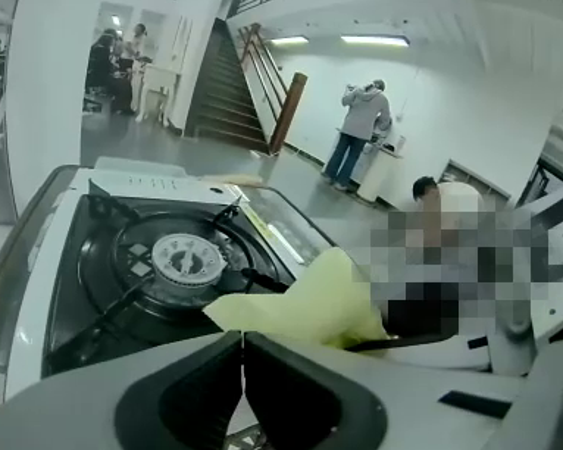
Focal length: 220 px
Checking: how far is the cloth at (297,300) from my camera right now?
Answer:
14.7 cm
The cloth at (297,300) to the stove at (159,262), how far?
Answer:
12.0 cm
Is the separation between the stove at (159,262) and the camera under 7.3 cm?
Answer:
no
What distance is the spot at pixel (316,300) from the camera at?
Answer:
15.0 cm
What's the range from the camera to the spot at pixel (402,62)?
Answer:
281.1 cm
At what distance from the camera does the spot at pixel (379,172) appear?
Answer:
292.8 cm
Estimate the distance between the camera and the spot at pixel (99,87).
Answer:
220.4 cm
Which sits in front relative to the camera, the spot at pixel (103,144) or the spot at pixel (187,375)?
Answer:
the spot at pixel (187,375)
